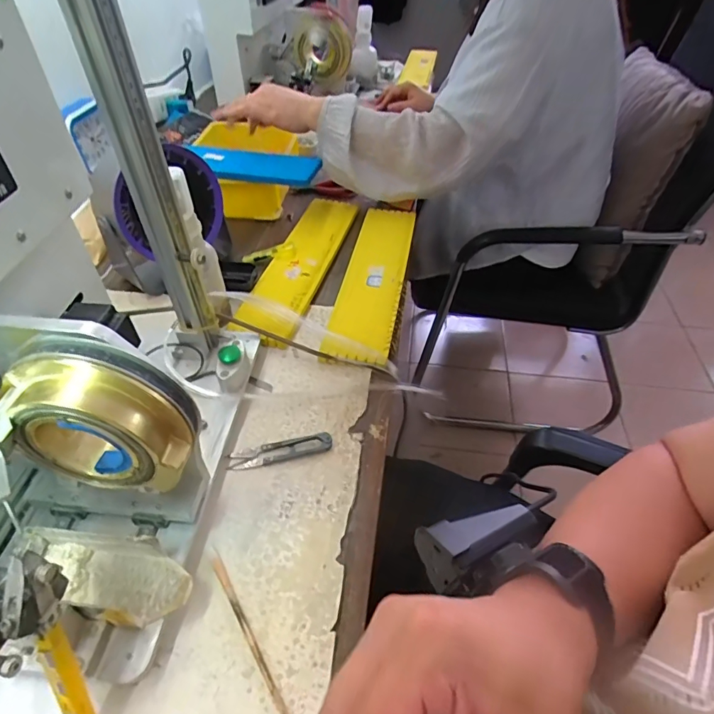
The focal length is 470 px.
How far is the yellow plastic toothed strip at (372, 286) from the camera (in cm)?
65.1
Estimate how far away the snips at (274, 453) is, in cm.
46.0
